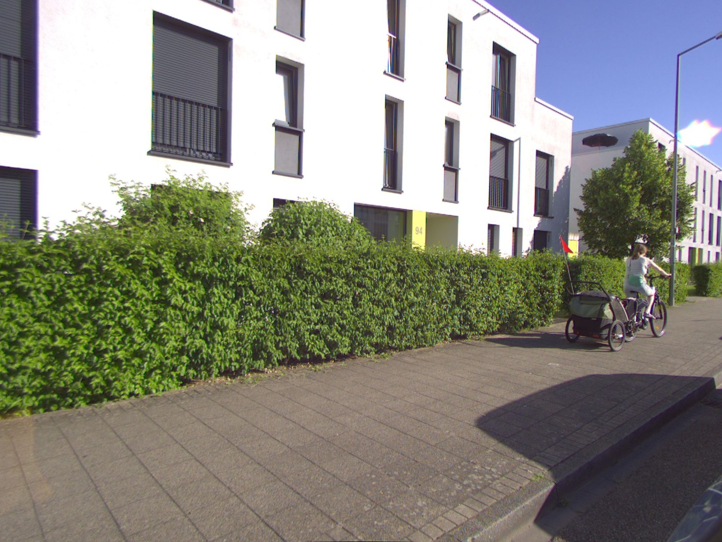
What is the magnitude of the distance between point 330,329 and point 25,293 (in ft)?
10.5

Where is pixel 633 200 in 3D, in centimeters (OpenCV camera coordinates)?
(970, -240, 1589)

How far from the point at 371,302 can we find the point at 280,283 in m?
1.49

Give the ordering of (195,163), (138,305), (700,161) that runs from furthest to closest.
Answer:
(700,161)
(195,163)
(138,305)

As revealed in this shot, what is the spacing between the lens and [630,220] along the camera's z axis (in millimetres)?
16439

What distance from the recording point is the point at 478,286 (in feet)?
25.6

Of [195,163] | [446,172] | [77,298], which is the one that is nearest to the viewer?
[77,298]

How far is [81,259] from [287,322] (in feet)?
7.25

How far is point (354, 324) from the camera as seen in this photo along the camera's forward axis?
607 centimetres

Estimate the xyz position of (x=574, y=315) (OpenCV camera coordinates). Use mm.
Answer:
(3667, 736, 7694)

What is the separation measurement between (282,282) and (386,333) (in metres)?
1.96

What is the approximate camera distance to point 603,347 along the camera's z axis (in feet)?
24.0

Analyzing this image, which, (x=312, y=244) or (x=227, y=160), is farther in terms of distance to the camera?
(x=227, y=160)

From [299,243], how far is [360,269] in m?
0.90

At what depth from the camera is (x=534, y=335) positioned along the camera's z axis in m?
8.12

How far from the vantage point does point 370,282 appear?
6112mm

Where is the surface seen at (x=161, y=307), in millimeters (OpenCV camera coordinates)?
(-1958, 341, 4410)

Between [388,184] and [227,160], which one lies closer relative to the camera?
[227,160]

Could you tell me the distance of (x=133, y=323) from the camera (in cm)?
418

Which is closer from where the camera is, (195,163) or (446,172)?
(195,163)

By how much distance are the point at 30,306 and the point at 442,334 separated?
553 centimetres

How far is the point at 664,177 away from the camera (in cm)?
1591

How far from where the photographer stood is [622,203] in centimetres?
1643
